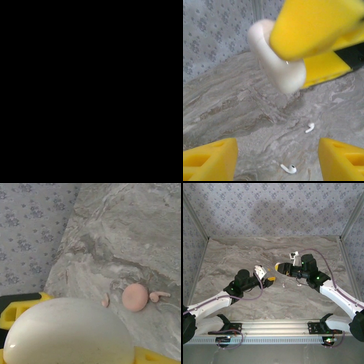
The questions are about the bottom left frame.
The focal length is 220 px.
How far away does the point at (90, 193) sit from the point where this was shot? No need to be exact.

67 centimetres.

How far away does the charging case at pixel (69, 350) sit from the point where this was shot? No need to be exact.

7 centimetres.

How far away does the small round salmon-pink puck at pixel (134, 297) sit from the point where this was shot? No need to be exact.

39 centimetres.

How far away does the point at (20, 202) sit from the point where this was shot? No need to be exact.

68 centimetres.

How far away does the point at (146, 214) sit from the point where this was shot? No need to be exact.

45 centimetres.

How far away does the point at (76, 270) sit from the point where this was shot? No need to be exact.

59 centimetres.

